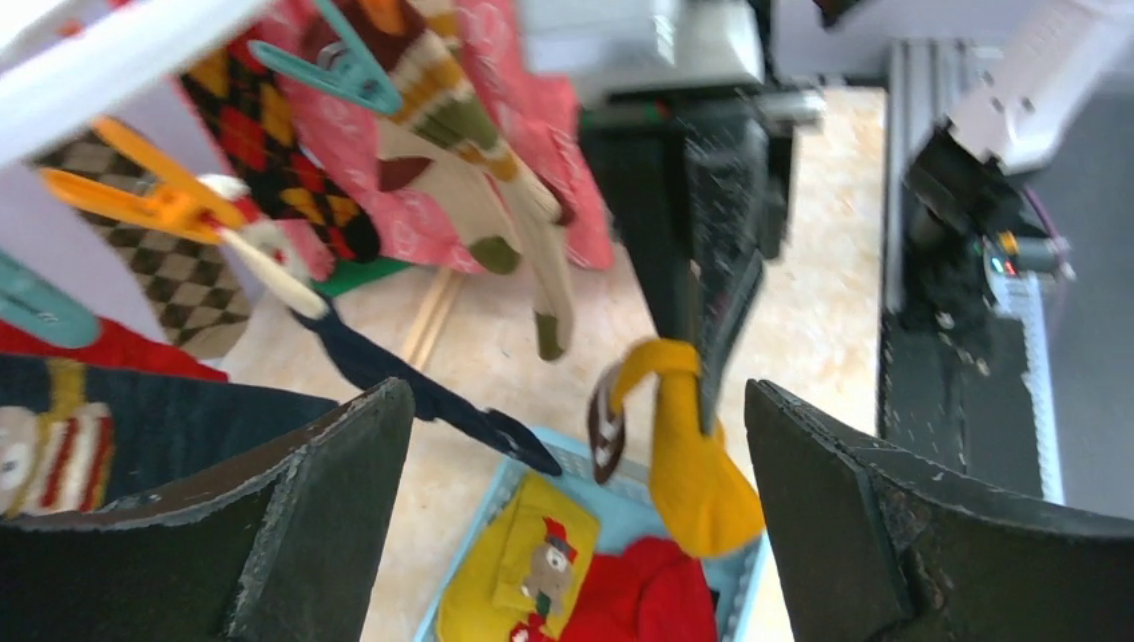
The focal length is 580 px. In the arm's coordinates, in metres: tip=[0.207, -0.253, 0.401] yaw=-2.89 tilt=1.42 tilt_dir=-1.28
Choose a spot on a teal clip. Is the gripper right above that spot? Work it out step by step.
Teal clip: pixel (40, 310)
Where the gripper would land: (690, 576)
Error right in the picture ≈ -0.170 m
Error up in the picture ≈ 0.035 m
Picture right, in the arm's axes = (cos(yaw), sin(yaw)) = (cos(-2.89), sin(-2.89)) = (-0.969, -0.249)
Picture up, in the arm's axes = (-sin(yaw), cos(yaw)) = (0.249, -0.969)
Move = error right × picture right + error up × picture up = -0.170 × (-0.969, -0.249) + 0.035 × (0.249, -0.969) = (0.173, 0.008) m
Goal = tip + move = (0.207, -0.253) + (0.173, 0.008) = (0.380, -0.245) m
Length of the move = √(0.173² + 0.008²) = 0.173 m
Lined up (within 0.02 m)? 0.173 ≥ 0.02, so no
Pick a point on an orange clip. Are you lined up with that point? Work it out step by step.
Orange clip: pixel (175, 210)
Where the gripper would land: (690, 576)
Error right in the picture ≈ -0.134 m
Error up in the picture ≈ 0.070 m
Picture right, in the arm's axes = (cos(yaw), sin(yaw)) = (cos(-2.89), sin(-2.89)) = (-0.969, -0.249)
Picture up, in the arm's axes = (-sin(yaw), cos(yaw)) = (0.249, -0.969)
Move = error right × picture right + error up × picture up = -0.134 × (-0.969, -0.249) + 0.070 × (0.249, -0.969) = (0.147, -0.034) m
Goal = tip + move = (0.207, -0.253) + (0.147, -0.034) = (0.354, -0.287) m
Length of the move = √(0.147² + (-0.034)²) = 0.151 m
Lined up (within 0.02 m)? 0.151 ≥ 0.02, so no
